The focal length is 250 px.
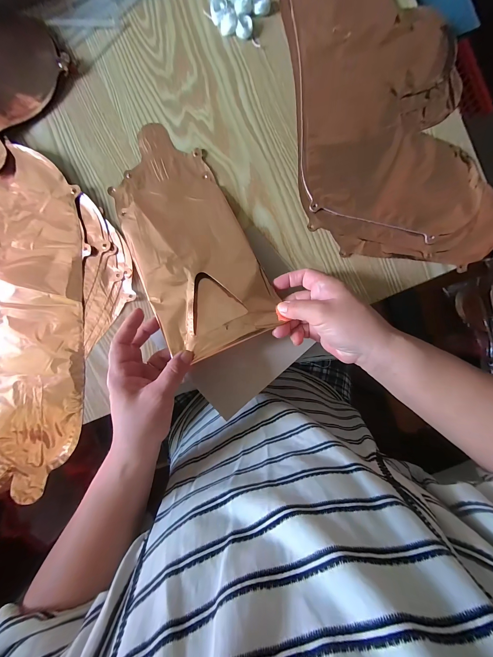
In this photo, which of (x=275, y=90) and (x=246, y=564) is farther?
(x=275, y=90)

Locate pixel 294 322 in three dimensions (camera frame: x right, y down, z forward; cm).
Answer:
(5.6, -0.7, 28.9)

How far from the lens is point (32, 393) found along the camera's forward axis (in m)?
0.314

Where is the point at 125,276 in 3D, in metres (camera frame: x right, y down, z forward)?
(-0.153, -0.066, 0.313)

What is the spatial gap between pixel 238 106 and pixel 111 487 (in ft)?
1.503

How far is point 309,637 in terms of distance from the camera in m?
0.139

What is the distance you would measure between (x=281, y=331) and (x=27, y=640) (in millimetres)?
343

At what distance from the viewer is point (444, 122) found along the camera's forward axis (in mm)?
317

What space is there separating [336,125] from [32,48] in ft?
1.295

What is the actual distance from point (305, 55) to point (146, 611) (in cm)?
57.3

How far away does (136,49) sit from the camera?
31.6cm

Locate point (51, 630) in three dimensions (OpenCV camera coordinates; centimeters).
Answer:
(-16.5, 25.6, 21.1)

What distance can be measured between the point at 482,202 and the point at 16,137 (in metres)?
0.593

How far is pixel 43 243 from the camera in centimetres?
31.4

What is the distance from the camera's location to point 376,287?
1.053ft

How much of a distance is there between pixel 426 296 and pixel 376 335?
0.553 m

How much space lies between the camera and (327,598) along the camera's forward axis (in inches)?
5.84

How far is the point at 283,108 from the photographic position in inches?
12.46

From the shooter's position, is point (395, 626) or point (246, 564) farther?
point (246, 564)

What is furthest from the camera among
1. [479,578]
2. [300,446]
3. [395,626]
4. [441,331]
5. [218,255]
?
[441,331]

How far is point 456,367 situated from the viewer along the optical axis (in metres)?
0.218

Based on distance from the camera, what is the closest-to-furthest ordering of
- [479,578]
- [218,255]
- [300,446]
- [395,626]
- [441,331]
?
[395,626]
[479,578]
[300,446]
[218,255]
[441,331]

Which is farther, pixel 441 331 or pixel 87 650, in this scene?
pixel 441 331
